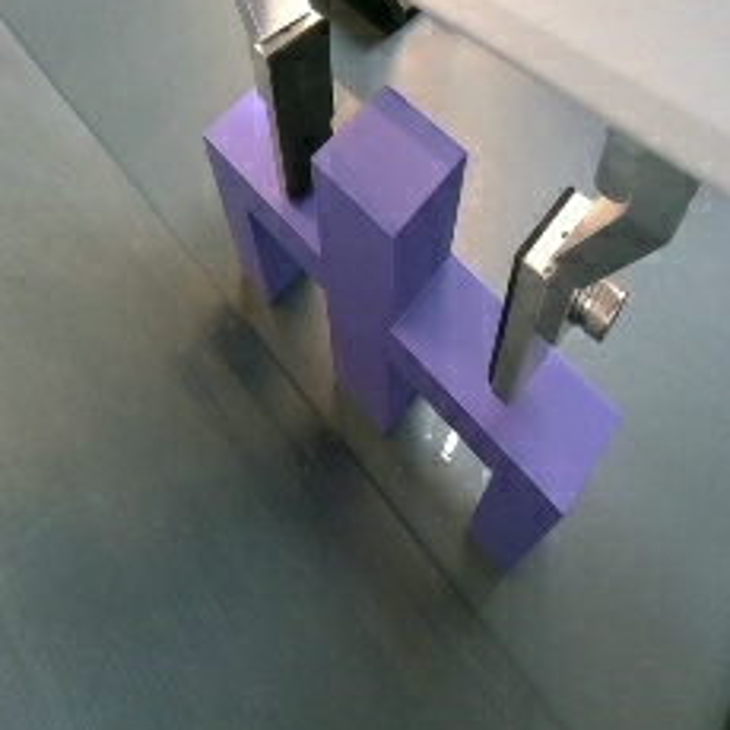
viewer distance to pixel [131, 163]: 27 cm
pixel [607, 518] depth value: 20 cm
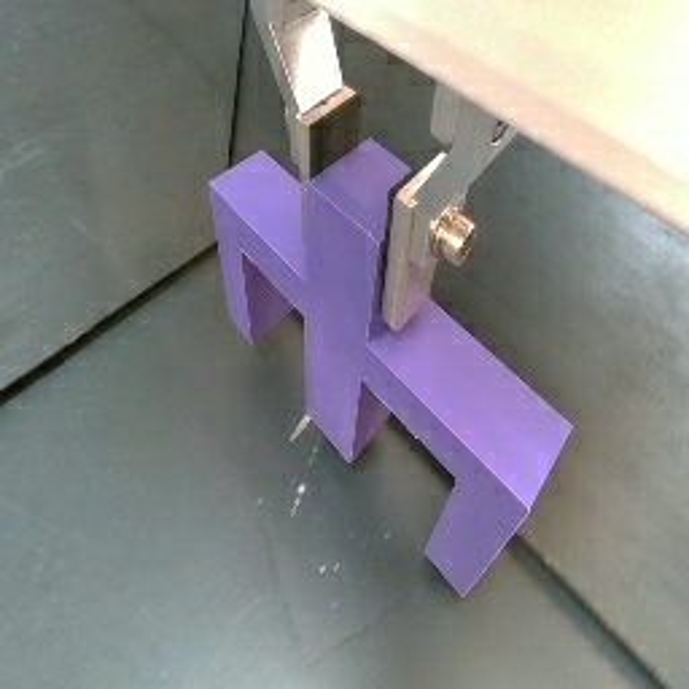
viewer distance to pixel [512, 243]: 20 cm
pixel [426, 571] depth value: 19 cm
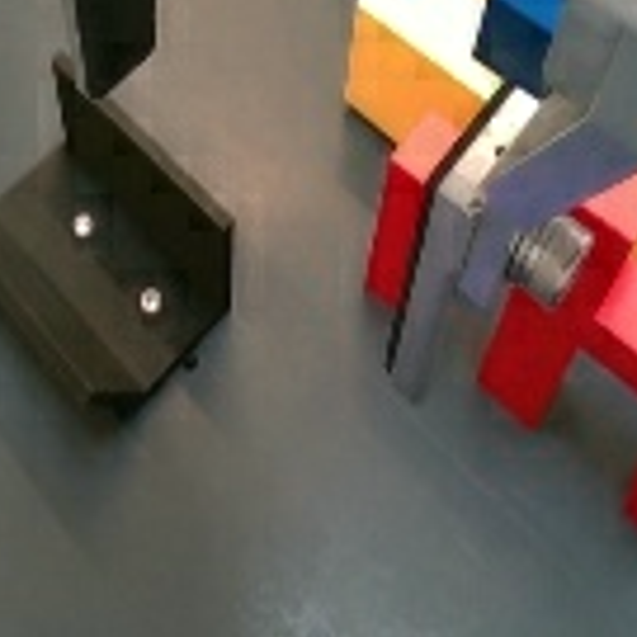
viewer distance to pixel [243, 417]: 34 cm
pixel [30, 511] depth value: 30 cm
